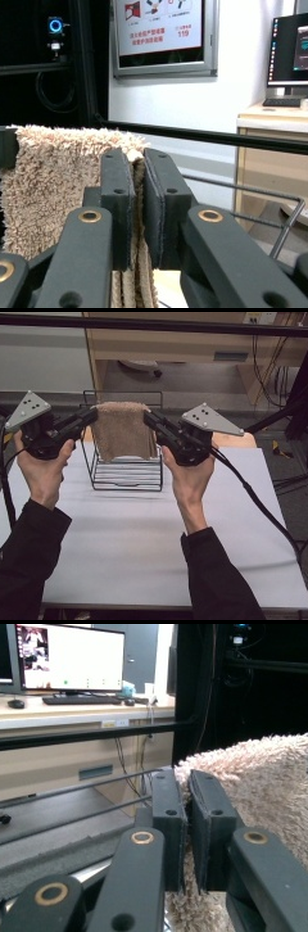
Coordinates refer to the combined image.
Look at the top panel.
1. how far is the spot at 306,52 from the towel at 50,186 in real life
I need it in feet. Answer in a sentence.
The distance is about 5.5 ft.
2. Please give distance of the spot at 163,134 from the spot at 237,164. I need it in feet. Tell me briefly.
Approximately 1.4 ft.
3. I need to know which of the spot at 163,134 and the towel at 50,186 is farther from the camera. Tell me briefly.
Farther: the spot at 163,134
